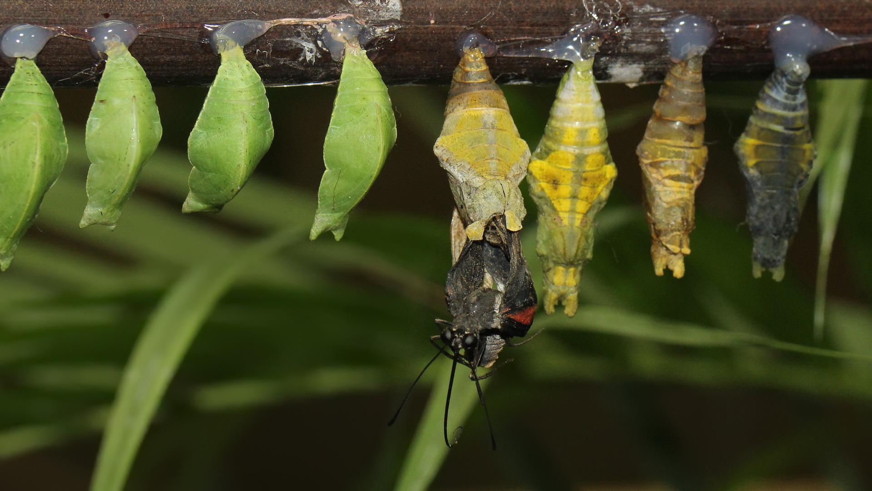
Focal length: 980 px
How long would a straight line from the chrysalis ridged segment at <570, 184> to the pale green chrysalis at <352, 131> be? Answer in a sentence. -> I'd say 34mm.
I'm curious how long the chrysalis ridged segment at <570, 184> is. Tell me briefly. -> close to 39mm
What is the true length of the pale green chrysalis at <352, 131>, not its size in pixels? Answer in a sentence. -> I'd say 32mm.
How far should the jaws open to grab the pale green chrysalis at <352, 131>? Answer in a sentence. -> It measures about 10mm.
Estimate the chrysalis ridged segment at <570, 184>'s real width, not how big it looks in the image. Tell me briefly. -> Somewhere near 13mm.
